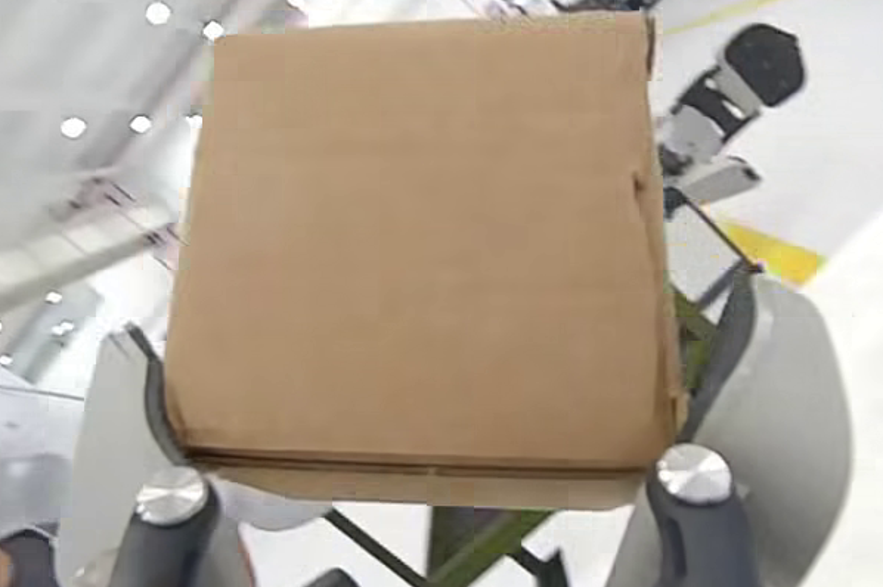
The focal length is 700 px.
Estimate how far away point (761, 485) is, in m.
0.088
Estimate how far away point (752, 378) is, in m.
0.092
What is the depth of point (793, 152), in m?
2.175
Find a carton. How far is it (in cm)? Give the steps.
Position in the image: (424, 254)
Endpoints: (174, 279), (667, 258)
Apparent size = √((667 − 174)² + (279 − 258)²) = 493 px
Physical size ≈ 7.8 cm
Distance = focal length × physical size / apparent size = 700 × 7.8 / 493 = 11.1 cm
